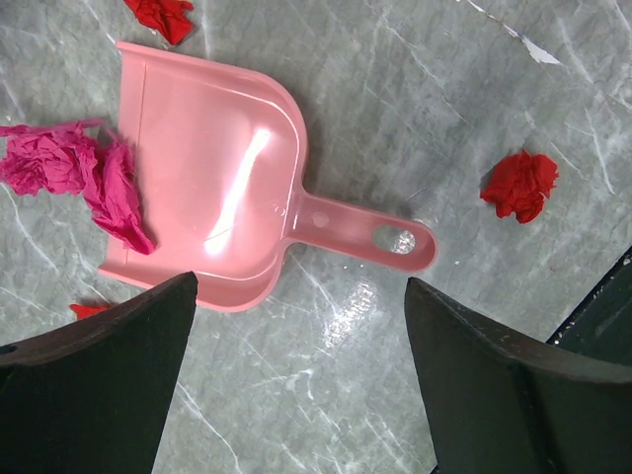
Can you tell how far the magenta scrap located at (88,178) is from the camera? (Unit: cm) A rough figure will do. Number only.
23

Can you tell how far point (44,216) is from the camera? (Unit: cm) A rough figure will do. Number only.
26

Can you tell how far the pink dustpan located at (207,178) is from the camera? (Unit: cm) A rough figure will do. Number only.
24

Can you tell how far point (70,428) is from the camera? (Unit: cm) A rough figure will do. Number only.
8

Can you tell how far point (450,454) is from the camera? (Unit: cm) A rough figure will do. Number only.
10

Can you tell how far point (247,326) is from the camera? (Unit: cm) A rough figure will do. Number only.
27

